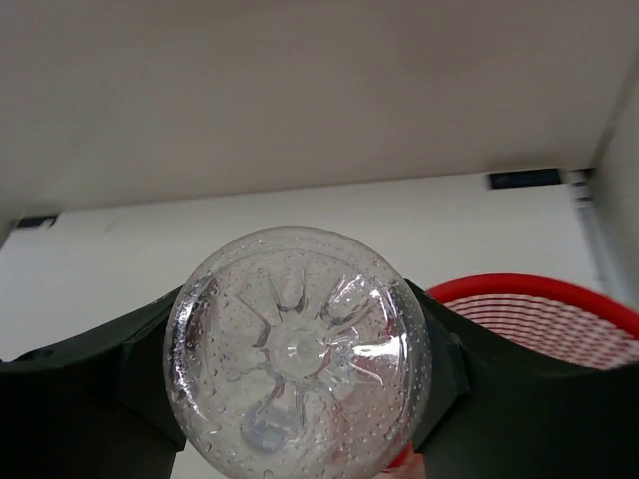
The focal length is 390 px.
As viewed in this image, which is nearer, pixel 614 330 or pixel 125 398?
pixel 125 398

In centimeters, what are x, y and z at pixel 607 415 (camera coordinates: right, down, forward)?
(3.3, 1.9, 4.4)

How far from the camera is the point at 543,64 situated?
49.0 cm

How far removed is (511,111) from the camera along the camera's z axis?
54.8 centimetres

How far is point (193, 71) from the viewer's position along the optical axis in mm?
536

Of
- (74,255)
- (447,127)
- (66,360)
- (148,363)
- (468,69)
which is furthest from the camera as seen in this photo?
(74,255)

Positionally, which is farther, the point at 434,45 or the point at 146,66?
the point at 146,66

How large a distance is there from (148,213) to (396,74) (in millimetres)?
547

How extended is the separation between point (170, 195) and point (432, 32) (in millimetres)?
547

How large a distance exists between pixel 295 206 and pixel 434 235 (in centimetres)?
24.8

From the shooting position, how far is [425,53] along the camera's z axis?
19.38 inches

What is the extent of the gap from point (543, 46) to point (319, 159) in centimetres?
34.4

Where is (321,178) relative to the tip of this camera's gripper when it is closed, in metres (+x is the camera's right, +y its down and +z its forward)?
(0.010, -0.135, 0.541)

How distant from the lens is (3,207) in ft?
2.775

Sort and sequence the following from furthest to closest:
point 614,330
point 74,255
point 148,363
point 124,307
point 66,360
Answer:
point 74,255
point 124,307
point 614,330
point 148,363
point 66,360

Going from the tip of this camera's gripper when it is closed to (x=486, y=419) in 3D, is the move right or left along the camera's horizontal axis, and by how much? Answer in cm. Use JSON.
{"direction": "right", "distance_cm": 3.5}

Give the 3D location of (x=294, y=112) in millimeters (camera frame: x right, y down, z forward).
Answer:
(-38, -198, 579)

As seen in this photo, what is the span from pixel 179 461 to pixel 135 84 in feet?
1.729

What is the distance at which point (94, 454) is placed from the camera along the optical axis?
2.90 inches

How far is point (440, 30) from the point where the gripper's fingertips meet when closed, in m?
0.448

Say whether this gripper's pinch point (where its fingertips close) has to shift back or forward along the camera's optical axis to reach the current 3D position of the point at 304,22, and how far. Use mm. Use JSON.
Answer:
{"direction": "forward", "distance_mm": 323}

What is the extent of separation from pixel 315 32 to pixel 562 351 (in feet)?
1.452

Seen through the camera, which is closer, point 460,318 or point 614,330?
point 460,318

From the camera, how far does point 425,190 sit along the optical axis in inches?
25.66

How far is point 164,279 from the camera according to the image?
0.684 m

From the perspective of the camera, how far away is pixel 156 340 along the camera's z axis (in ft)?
0.322

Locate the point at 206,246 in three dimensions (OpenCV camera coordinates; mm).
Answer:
(-203, 3, 700)
